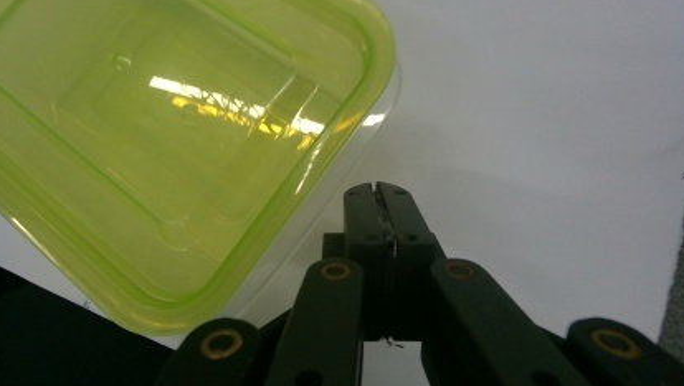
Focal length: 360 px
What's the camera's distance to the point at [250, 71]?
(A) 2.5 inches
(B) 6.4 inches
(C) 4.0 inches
B
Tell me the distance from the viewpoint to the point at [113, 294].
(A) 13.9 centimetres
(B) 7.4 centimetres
A
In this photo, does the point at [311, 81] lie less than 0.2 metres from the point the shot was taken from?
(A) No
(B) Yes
B
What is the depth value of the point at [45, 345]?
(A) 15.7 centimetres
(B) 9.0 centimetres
A
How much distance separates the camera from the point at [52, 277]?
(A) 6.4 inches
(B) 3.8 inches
A
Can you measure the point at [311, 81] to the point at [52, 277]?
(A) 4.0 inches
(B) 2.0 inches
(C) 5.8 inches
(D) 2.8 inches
C
